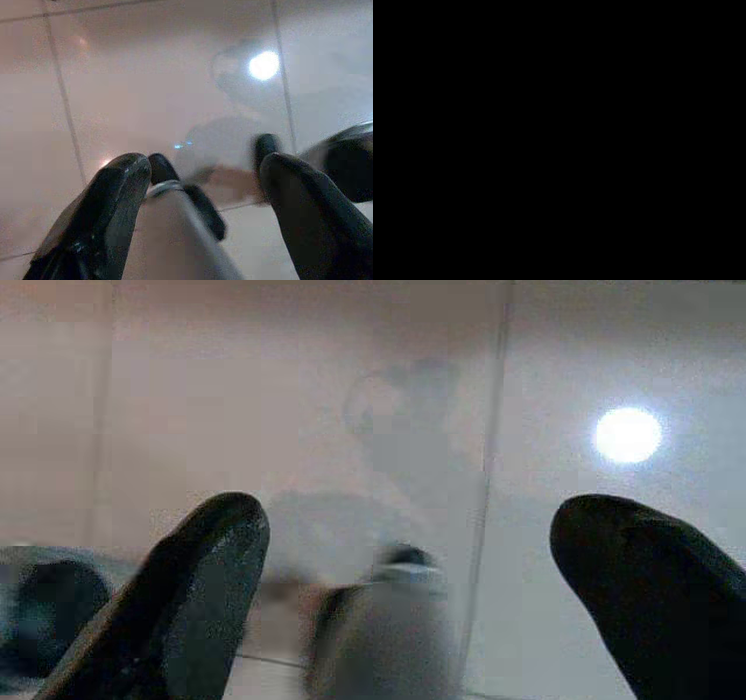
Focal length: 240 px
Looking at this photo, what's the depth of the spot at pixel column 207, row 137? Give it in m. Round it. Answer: ~0.65 metres
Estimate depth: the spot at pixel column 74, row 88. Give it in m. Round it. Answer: ~0.61 metres
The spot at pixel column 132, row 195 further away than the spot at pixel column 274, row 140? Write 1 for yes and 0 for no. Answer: 0
